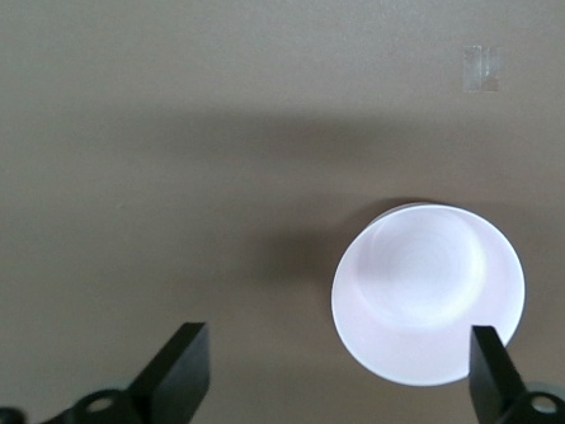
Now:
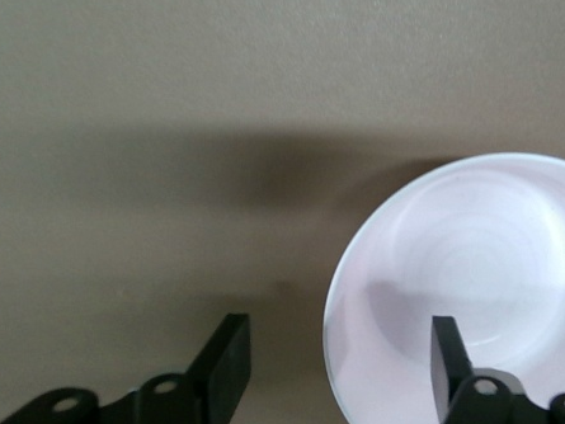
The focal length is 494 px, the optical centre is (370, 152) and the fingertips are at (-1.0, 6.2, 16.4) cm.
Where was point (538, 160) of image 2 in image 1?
[463, 212]
